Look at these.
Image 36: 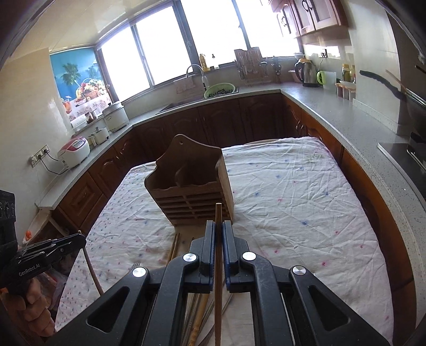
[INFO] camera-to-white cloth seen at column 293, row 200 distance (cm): 33.6
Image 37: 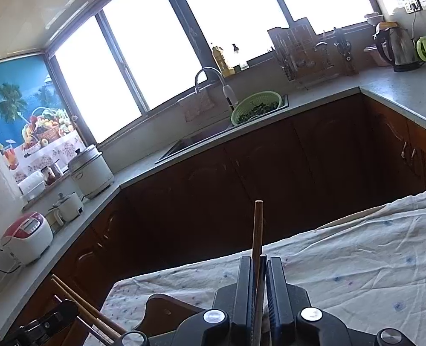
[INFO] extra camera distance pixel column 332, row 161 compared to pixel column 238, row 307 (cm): 110.6
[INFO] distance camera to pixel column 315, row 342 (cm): 6.0
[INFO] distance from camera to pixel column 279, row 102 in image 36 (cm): 114.9
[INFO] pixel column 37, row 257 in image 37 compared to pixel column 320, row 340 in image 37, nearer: pixel column 320, row 340 in image 37
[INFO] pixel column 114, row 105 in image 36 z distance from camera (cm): 139.2
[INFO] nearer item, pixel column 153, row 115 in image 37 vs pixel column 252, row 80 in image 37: pixel column 252, row 80 in image 37
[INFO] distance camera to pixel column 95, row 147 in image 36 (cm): 124.2
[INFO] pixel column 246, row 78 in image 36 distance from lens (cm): 137.2
